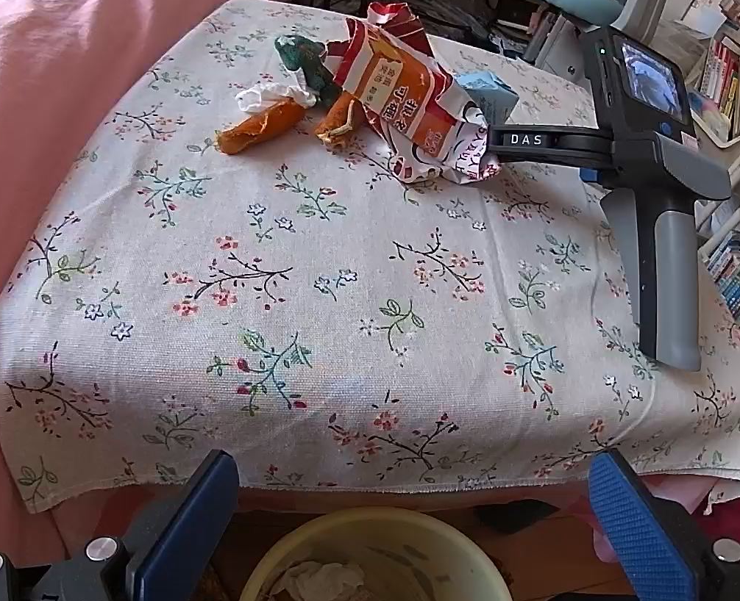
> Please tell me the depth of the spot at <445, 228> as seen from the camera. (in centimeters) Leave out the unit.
27.0
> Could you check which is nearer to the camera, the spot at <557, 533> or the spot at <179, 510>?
spot at <179, 510>
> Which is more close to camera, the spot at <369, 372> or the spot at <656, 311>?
spot at <369, 372>
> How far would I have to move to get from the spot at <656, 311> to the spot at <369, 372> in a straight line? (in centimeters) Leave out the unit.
17.4
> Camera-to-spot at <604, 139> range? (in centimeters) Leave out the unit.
22.9
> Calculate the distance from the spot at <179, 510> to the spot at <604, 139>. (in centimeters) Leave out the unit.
26.9
